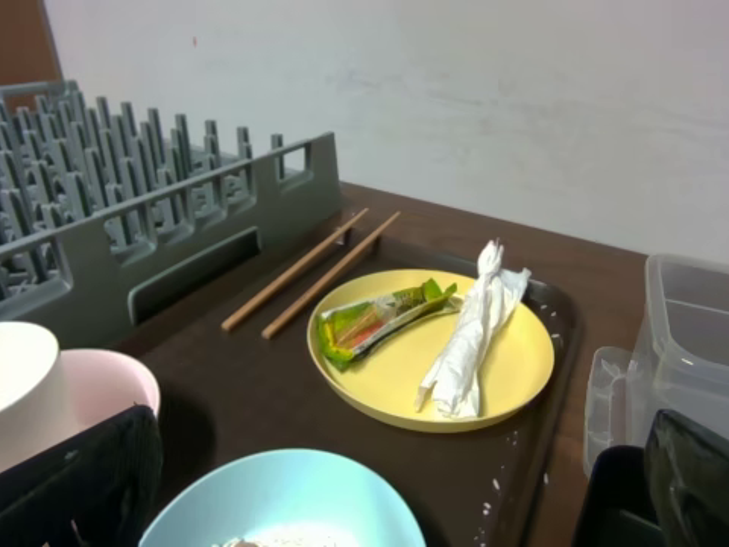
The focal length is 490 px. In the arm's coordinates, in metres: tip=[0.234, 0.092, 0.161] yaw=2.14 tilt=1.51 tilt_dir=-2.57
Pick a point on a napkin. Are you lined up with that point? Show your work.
Napkin: at (470, 342)
Where the gripper would land, going straight down: below the picture
Error right in the picture ≈ 0.052 m
Error up in the picture ≈ 0.213 m
Picture right, in the arm's axes = (cos(yaw), sin(yaw)) = (cos(2.14), sin(2.14)) = (-0.539, 0.842)
Picture up, in the arm's axes = (-sin(yaw), cos(yaw)) = (-0.842, -0.539)
Move = error right * picture right + error up * picture up = 0.052 * (-0.539, 0.842) + 0.213 * (-0.842, -0.539) = (-0.207, -0.071) m
Goal = tip + move = (0.234, 0.092) + (-0.207, -0.071) = (0.027, 0.021) m
Length of the move = sqrt((-0.207)^2 + (-0.071)^2) = 0.219 m
Lined up (within 0.02 m)? 0.219 >= 0.02, so no
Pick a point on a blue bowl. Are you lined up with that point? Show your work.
Blue bowl: at (295, 502)
Where the gripper would land, going straight down: below the picture
Error right in the picture ≈ -0.047 m
Error up in the picture ≈ 0.091 m
Picture right, in the arm's axes = (cos(yaw), sin(yaw)) = (cos(2.14), sin(2.14)) = (-0.539, 0.842)
Picture up, in the arm's axes = (-sin(yaw), cos(yaw)) = (-0.842, -0.539)
Move = error right * picture right + error up * picture up = -0.047 * (-0.539, 0.842) + 0.091 * (-0.842, -0.539) = (-0.051, -0.089) m
Goal = tip + move = (0.234, 0.092) + (-0.051, -0.089) = (0.183, 0.003) m
Length of the move = sqrt((-0.051)^2 + (-0.089)^2) = 0.103 m
Lined up (within 0.02 m)? 0.103 >= 0.02, so no
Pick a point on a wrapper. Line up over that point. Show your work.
Wrapper: at (377, 318)
Where the gripper would land, going straight down: below the picture
Error right in the picture ≈ -0.015 m
Error up in the picture ≈ 0.259 m
Picture right, in the arm's axes = (cos(yaw), sin(yaw)) = (cos(2.14), sin(2.14)) = (-0.539, 0.842)
Picture up, in the arm's axes = (-sin(yaw), cos(yaw)) = (-0.842, -0.539)
Move = error right * picture right + error up * picture up = -0.015 * (-0.539, 0.842) + 0.259 * (-0.842, -0.539) = (-0.210, -0.152) m
Goal = tip + move = (0.234, 0.092) + (-0.210, -0.152) = (0.024, -0.060) m
Length of the move = sqrt((-0.210)^2 + (-0.152)^2) = 0.259 m
Lined up to begin with (within 0.02 m)? 0.259 >= 0.02, so no
